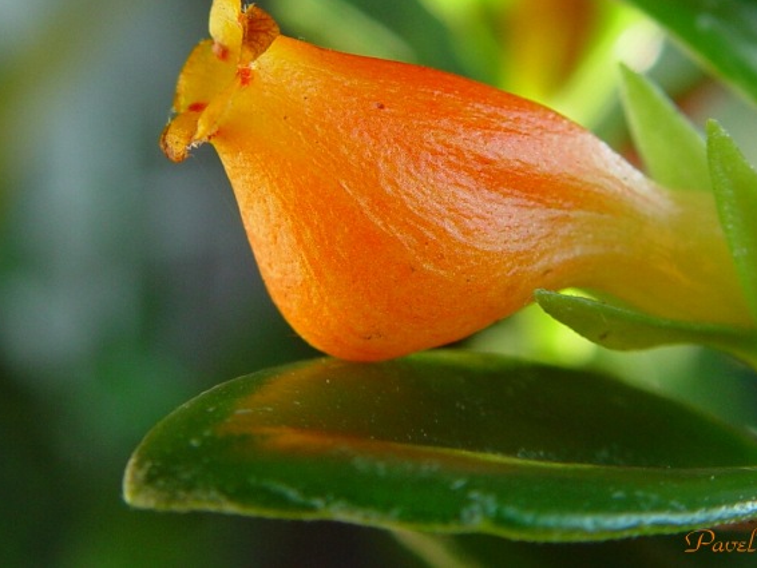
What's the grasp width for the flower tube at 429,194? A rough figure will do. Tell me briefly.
I'd say 1 centimetre.
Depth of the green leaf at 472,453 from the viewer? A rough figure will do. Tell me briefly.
6 centimetres or so.
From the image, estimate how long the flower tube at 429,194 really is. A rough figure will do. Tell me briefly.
My estimate is 2 centimetres.
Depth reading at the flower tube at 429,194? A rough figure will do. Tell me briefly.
The depth is 6 centimetres.
